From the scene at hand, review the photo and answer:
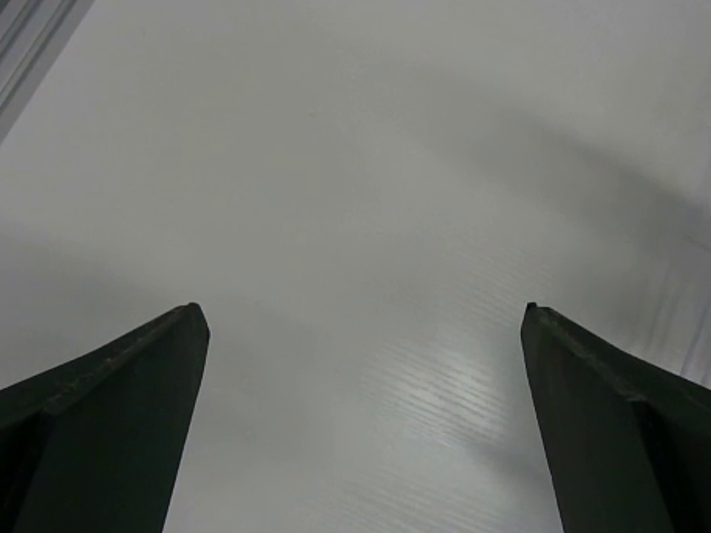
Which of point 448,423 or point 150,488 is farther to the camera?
point 448,423

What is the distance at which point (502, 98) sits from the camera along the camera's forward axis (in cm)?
41.0

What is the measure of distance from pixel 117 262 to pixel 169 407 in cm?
26.4

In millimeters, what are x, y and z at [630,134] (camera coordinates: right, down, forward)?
(193, -92, 414)

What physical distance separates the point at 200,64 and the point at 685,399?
0.375m

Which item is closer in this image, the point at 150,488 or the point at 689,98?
the point at 150,488

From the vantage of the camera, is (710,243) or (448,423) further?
(710,243)

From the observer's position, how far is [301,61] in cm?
40.2

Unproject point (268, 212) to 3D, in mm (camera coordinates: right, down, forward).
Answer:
(-53, -34, 383)

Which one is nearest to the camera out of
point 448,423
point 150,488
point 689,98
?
point 150,488

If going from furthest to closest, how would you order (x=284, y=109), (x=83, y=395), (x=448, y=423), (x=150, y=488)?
1. (x=284, y=109)
2. (x=448, y=423)
3. (x=150, y=488)
4. (x=83, y=395)

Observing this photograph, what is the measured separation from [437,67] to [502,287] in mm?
155

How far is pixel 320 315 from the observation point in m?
0.376

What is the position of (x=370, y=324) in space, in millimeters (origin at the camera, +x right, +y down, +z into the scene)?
(9, 36, 377)

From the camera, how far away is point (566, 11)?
426mm

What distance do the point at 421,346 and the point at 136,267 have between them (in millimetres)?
179

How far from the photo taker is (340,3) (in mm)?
411

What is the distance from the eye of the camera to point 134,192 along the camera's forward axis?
379 millimetres

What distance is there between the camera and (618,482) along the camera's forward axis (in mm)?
91

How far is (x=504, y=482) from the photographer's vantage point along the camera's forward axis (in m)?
0.369

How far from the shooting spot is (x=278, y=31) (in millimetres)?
404

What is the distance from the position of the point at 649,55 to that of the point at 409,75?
180mm

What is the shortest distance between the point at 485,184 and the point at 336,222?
10.2 centimetres
